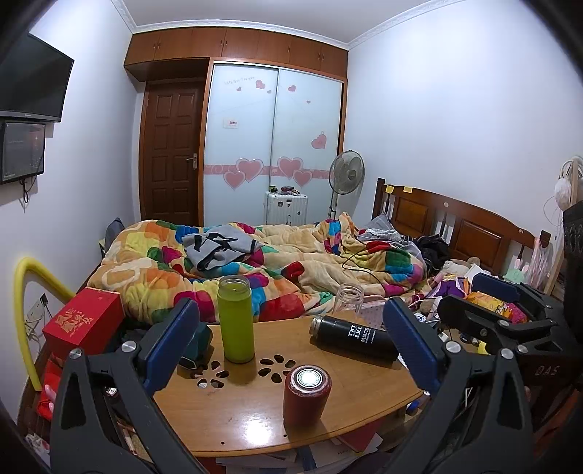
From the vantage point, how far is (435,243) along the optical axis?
3.588ft

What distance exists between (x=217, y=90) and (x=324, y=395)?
2.500 metres

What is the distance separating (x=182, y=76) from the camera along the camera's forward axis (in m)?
2.026

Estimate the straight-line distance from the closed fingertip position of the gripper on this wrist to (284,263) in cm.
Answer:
86.4

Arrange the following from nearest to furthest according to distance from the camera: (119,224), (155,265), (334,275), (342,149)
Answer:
1. (155,265)
2. (334,275)
3. (119,224)
4. (342,149)

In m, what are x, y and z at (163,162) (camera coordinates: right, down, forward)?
(-1.644, -0.937, 2.415)

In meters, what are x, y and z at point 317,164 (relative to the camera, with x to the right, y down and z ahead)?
(0.288, -0.806, 2.443)

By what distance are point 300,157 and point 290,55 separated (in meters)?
1.231

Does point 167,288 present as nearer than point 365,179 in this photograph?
Yes

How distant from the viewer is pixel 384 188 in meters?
1.782

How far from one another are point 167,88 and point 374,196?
2825mm

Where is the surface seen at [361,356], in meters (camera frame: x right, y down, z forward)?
(0.156, 0.271, 0.434)

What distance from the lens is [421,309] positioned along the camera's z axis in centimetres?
87.3

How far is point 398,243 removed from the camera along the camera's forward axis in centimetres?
104.5

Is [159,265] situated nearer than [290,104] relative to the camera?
Yes

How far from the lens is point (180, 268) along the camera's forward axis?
925mm

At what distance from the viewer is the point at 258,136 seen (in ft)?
7.129

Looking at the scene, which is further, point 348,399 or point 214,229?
point 214,229

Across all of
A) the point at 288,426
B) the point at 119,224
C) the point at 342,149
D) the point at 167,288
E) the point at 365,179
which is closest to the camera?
the point at 288,426

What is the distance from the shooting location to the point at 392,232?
1070mm

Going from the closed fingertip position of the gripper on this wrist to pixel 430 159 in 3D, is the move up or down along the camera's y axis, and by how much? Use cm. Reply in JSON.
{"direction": "up", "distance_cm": 57.8}

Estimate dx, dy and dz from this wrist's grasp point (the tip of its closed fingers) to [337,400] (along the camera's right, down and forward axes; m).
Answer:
(0.084, 0.266, 0.190)

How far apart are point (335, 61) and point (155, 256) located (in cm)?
273.4

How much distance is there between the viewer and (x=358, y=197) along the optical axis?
223.6cm

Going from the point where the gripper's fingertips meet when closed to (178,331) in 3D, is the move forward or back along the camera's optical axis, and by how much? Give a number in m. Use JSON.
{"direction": "back", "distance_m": 0.038}

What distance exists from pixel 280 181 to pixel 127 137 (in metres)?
2.014

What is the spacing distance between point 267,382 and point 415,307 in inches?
32.20
